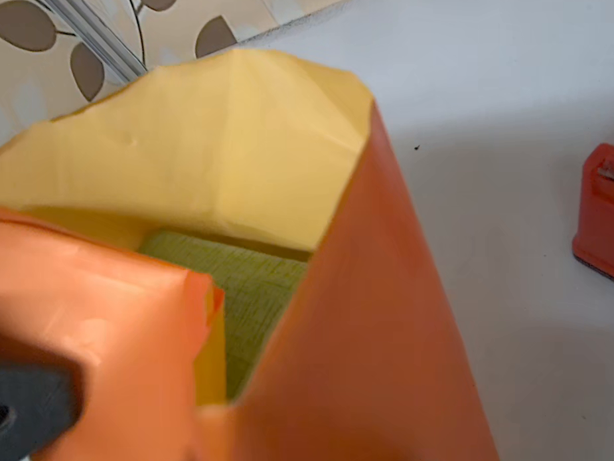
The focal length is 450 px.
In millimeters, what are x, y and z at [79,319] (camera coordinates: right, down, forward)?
(-61, 23, 119)

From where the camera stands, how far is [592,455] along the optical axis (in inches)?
6.87

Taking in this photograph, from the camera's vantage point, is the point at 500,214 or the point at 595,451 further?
the point at 500,214

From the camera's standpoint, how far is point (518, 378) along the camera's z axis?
0.668 ft

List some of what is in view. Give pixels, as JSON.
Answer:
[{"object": "gift box", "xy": [249, 295]}]

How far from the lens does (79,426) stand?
0.13 m

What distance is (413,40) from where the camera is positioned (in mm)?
396

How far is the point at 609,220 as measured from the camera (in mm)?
178

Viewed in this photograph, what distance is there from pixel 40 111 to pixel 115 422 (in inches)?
27.91

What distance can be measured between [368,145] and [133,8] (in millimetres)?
735

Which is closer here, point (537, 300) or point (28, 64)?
point (537, 300)

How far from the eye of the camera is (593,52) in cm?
28.1

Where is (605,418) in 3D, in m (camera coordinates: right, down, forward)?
(0.120, 0.071, 0.178)

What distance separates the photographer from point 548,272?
222mm

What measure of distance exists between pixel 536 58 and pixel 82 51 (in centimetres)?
71.0

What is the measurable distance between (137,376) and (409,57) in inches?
13.76

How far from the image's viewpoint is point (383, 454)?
8.6 centimetres
